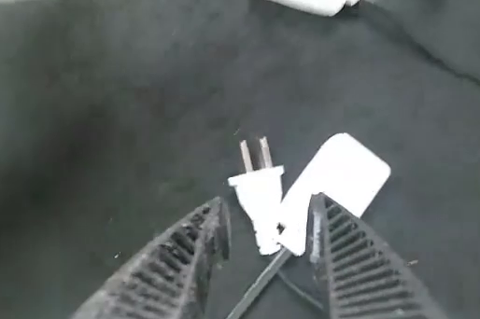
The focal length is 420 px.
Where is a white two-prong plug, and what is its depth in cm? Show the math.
Position in the image: (257, 187)
Opposite edges: (237, 195), (281, 196)
Span in pixels = √((281 − 237)² + (196 − 195)²) = 44 px
Physical span ≈ 2.1 cm
Distance = focal length × physical span / span in pixels = 420 × 2.1 / 44 = 20.0 cm
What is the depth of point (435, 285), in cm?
20.4
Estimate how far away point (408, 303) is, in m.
0.089
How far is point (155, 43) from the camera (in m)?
0.213
